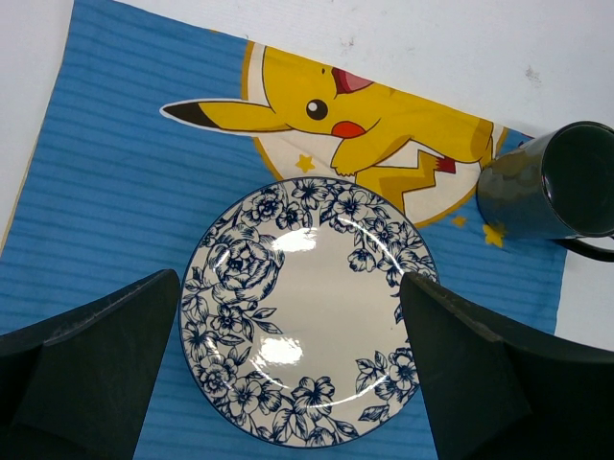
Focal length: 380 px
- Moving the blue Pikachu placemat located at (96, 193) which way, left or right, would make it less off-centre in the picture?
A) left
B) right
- B
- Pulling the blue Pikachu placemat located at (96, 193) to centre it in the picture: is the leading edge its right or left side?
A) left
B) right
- B
